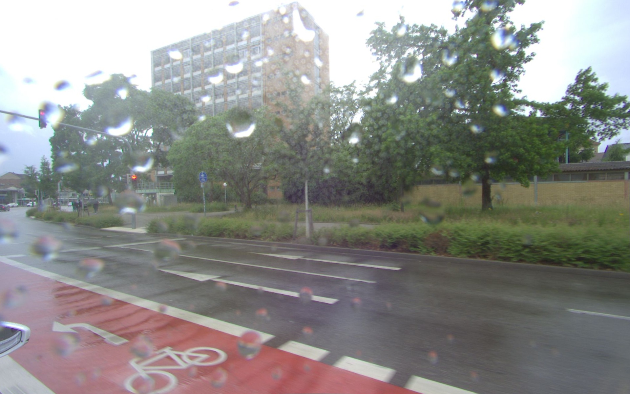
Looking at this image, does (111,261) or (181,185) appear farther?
(181,185)

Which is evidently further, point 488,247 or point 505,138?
point 505,138

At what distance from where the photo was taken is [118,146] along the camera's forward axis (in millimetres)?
46296

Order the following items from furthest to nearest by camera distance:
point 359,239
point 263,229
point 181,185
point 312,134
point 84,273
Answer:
point 181,185
point 263,229
point 312,134
point 359,239
point 84,273

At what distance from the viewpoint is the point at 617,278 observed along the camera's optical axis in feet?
21.5

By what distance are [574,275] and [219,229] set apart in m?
11.8

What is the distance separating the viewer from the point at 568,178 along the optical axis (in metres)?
23.6

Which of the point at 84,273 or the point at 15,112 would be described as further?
the point at 15,112

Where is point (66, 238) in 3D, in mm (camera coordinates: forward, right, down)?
(14212, -11002, 1510)

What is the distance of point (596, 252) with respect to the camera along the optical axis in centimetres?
691

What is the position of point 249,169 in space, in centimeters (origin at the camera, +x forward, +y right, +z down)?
(2618, -536, -261)

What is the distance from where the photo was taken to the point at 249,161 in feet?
94.1

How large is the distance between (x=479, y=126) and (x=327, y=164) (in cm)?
1280

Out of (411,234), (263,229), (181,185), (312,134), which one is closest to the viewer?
(411,234)

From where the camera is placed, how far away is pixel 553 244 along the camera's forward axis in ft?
24.6

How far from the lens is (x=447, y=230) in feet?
30.4

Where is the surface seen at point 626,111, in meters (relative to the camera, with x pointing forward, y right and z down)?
(13.90, 13.44, -3.81)

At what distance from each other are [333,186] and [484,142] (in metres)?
15.0

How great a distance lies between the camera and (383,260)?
896 cm

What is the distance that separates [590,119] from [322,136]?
1355 cm

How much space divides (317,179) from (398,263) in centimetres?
1978

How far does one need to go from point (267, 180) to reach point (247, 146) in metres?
6.09

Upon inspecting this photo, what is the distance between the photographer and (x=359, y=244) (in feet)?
33.6
